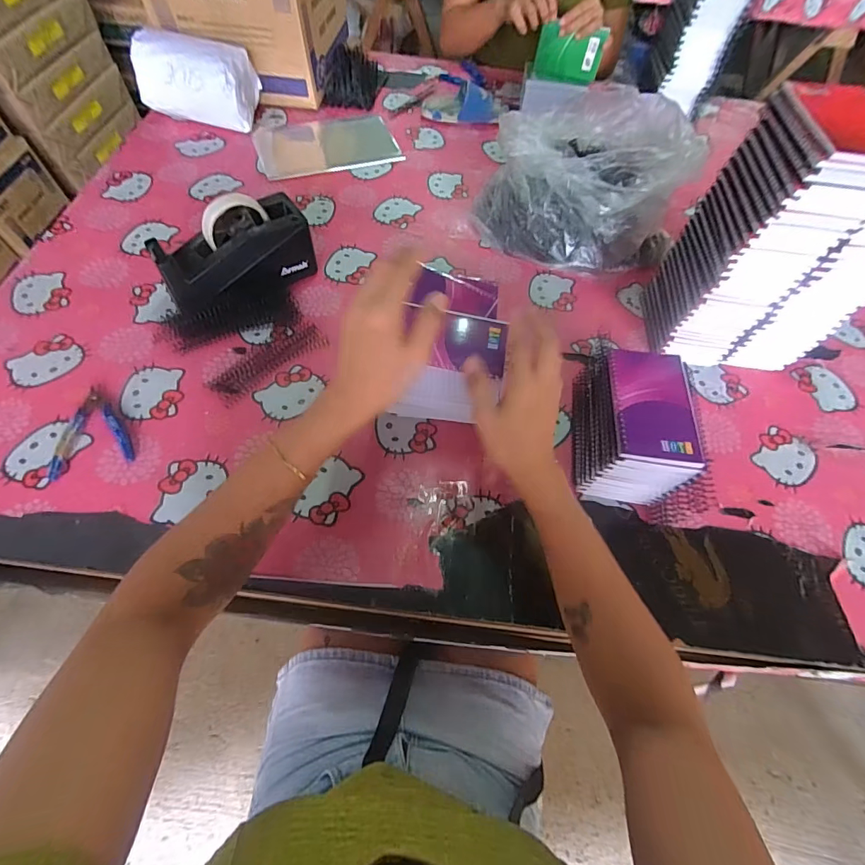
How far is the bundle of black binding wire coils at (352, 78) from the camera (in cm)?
90.0
